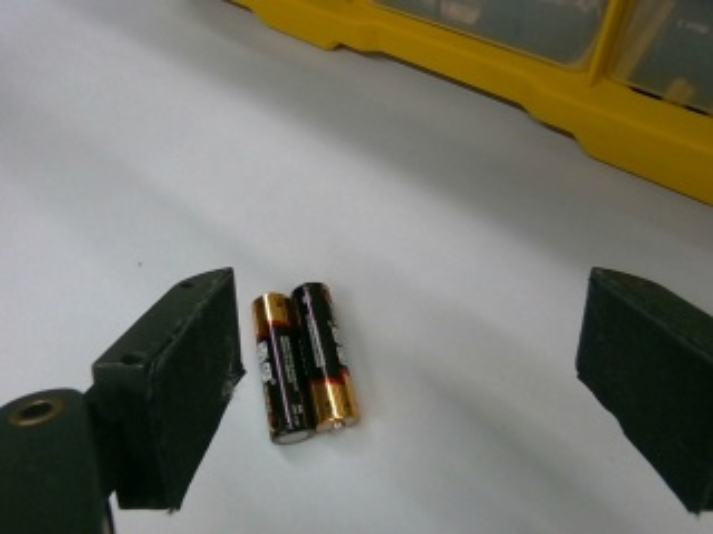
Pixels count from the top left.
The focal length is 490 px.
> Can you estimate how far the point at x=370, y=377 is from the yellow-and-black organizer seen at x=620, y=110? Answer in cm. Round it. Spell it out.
thirteen centimetres
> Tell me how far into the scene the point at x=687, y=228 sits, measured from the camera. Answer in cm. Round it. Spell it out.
seventeen centimetres
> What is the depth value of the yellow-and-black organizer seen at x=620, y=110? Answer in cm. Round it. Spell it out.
seventeen centimetres
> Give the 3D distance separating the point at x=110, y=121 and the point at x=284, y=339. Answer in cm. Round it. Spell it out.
seventeen centimetres
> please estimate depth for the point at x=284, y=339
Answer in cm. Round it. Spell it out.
sixteen centimetres
